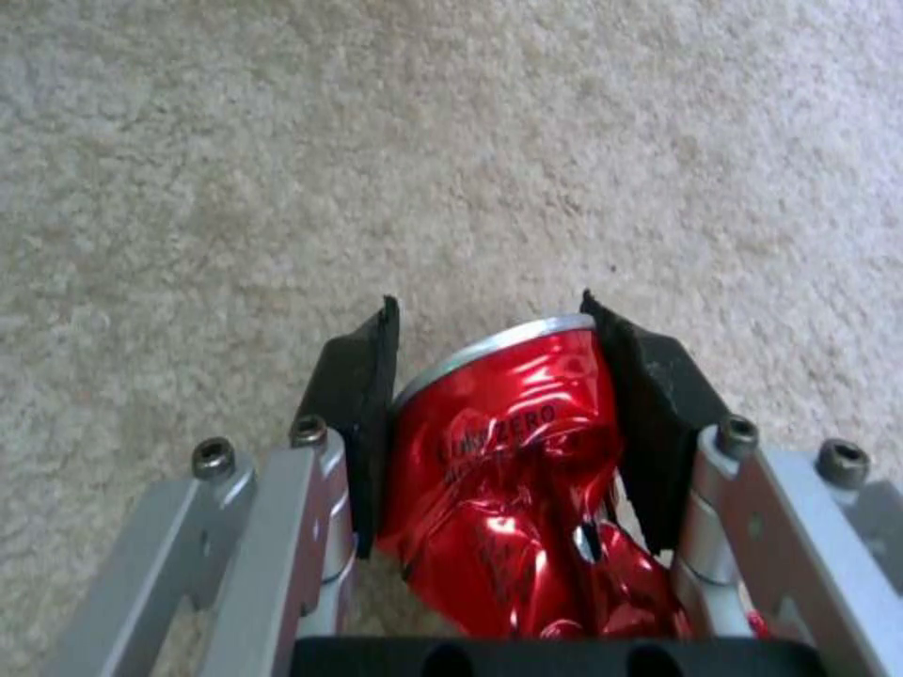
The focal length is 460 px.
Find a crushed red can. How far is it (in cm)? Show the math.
Location: (499, 529)
Opposite edges: (382, 546), (613, 476)
Size in pixels = √((613 − 382)² + (546 − 476)²) = 241 px
True size ≈ 5.2 cm
Distance from the camera = focal length × true size / size in pixels = 460 × 5.2 / 241 = 9.9 cm
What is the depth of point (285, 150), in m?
0.15
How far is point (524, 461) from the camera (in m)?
0.10
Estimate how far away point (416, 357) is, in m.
0.14
